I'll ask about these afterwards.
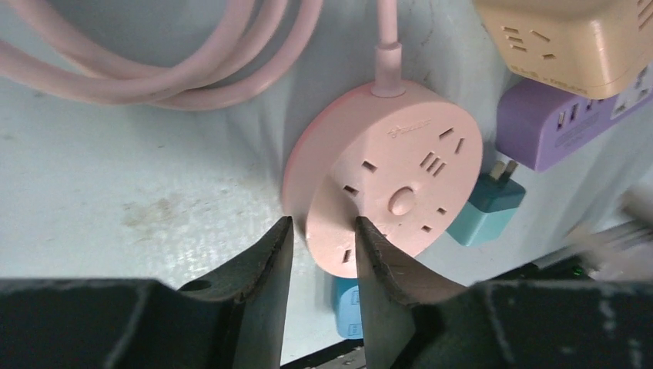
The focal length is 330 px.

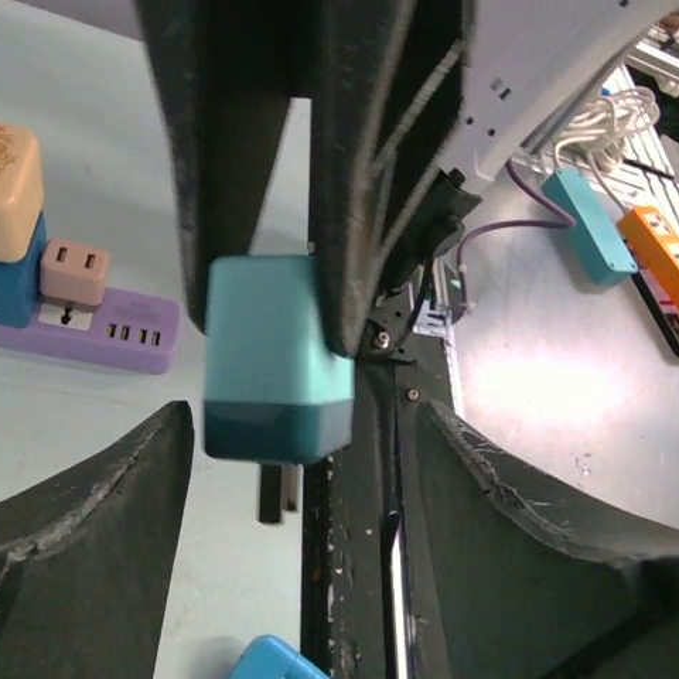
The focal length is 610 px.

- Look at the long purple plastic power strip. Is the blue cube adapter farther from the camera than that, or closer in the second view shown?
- Closer.
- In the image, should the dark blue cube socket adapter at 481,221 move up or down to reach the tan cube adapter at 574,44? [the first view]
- Up.
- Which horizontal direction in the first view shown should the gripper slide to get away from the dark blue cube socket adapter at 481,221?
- Left.
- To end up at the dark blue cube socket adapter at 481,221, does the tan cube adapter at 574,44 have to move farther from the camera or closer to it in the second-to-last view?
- Farther.
